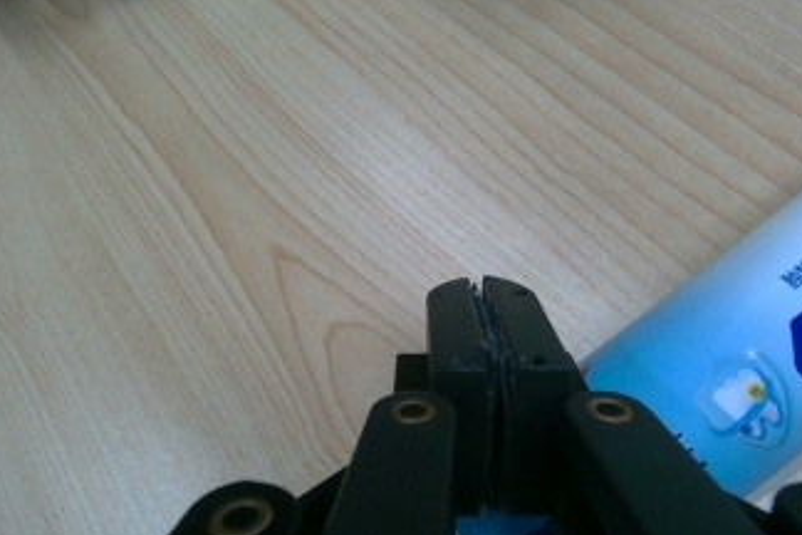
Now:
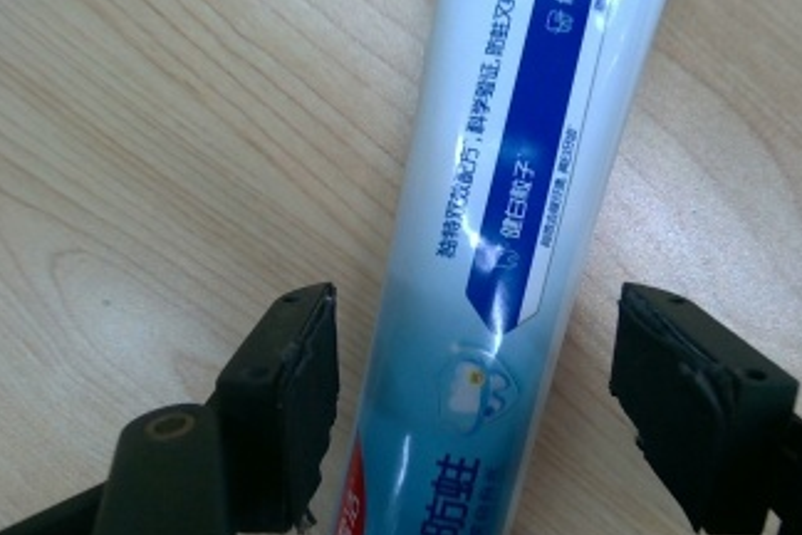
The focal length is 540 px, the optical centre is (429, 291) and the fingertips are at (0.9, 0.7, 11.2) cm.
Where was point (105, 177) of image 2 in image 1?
[404, 261]
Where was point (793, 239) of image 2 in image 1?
out of view
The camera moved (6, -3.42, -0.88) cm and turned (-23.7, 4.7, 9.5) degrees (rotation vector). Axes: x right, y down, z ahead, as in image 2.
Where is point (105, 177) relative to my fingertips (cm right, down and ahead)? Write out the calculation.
In image 1: (404, 261)
Lens distortion: small
With the camera's turn undone = (404, 261) rotated by (23.7, -4.7, -9.5) degrees = (328, 27)
Parallax in x = 328 - 105 = 223 px
Pixels from centre = 328 - 429 = -101 px
Depth = (focal length × move right - pixels from centre × move ahead) / parallax = (540 × 6 - (-101) × (-0.88)) / 223 = (3240 - 88.88) / 223 = 3151.12 / 223 = 14.1 cm
Right of the camera = (x - centre x) × depth / focal length = (105 - 429) × 14.1 / 540 = -8.5 cm
Down from the camera = (y - centre y) × depth / focal length = (177 - 291) × 14.1 / 540 = -3.0 cm
Offset = (right, down, depth) - fingertips = (-8.5, -3.0, 14.1) - (0.9, 0.7, 11.2) = (-9.4, -3.7, 2.9) cm
Would closing now pinch that exact spot? no
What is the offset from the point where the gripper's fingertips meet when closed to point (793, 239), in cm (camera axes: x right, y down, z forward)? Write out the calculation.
In image 1: out of view, so can't triangulate
Depth ≈ 12.5 cm
Right of the camera = (x - centre x) × depth / focal length = (793 - 429) × 12.5 / 540 = 8.4 cm
Down from the camera = (y - centre y) × depth / focal length = (239 - 291) × 12.5 / 540 = -1.2 cm
Offset = (right, down, depth) - fingertips = (8.4, -1.2, 12.5) - (0.9, 0.7, 11.2) = (7.5, -1.9, 1.3) cm
Would closing now pinch that exact spot? no
